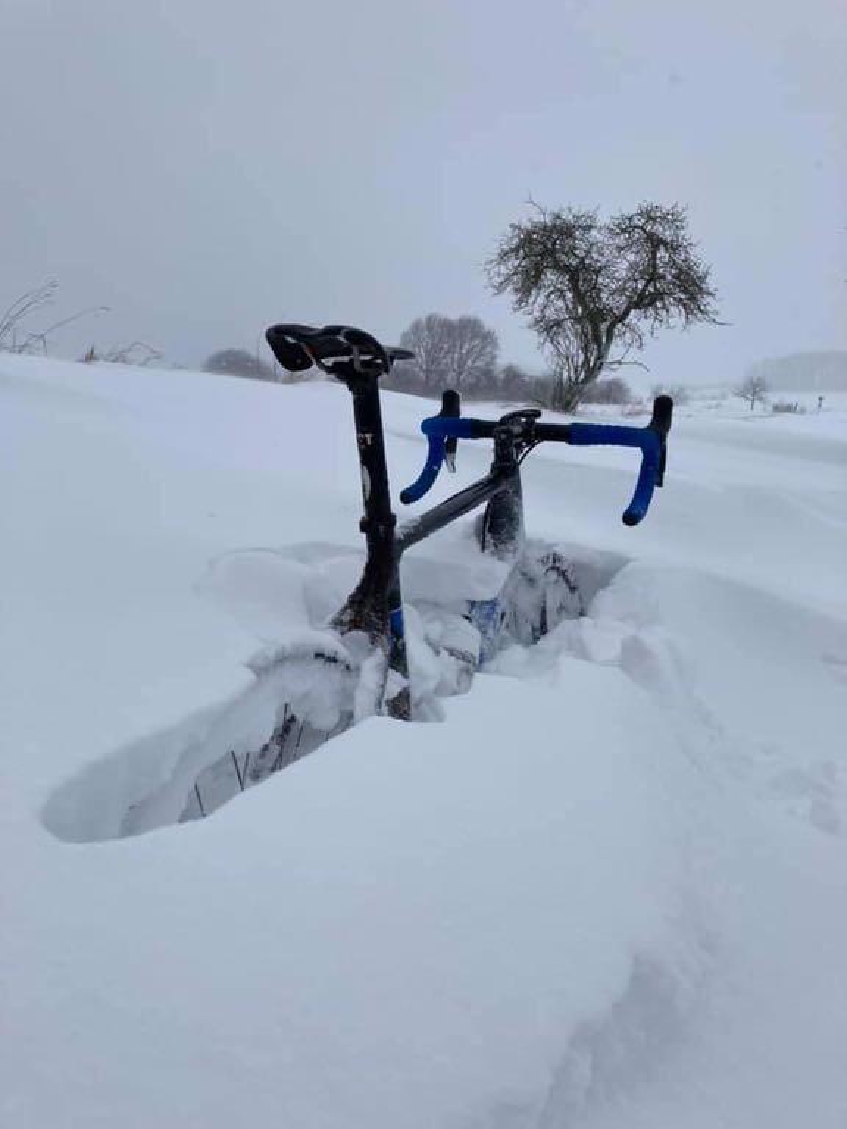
physical length of the handlebar: 1.5 ft
nearest pick (the bicycle, the handlebar): the bicycle
